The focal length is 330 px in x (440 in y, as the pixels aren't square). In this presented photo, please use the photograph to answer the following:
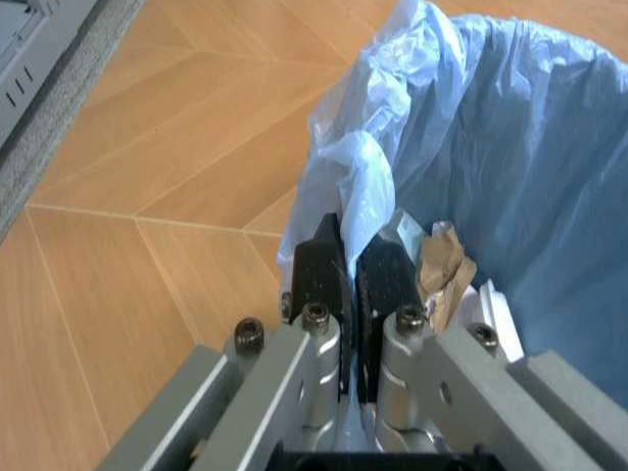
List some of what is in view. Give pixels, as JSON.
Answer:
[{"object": "bag", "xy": [360, 187]}]

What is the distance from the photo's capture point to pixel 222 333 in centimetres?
51.4

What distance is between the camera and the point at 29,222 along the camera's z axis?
22.94 inches

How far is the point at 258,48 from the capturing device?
844 millimetres

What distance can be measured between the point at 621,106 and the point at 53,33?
935mm

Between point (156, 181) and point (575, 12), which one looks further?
point (575, 12)

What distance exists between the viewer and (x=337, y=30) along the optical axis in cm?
90.0

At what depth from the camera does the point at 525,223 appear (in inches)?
8.93

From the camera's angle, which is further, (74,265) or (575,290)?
(74,265)

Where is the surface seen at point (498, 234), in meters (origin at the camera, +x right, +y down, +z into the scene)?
(0.134, -0.001, 0.239)

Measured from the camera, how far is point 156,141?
0.684 metres

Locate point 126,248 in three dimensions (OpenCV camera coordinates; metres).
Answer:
(-0.322, 0.017, 0.570)

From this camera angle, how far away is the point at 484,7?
38.51 inches

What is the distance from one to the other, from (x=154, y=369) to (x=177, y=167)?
0.994 ft

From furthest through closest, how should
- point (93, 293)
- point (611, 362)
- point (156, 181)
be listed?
point (156, 181) → point (93, 293) → point (611, 362)

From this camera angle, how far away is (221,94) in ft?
2.487

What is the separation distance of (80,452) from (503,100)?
55.3 centimetres

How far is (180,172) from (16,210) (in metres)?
0.276
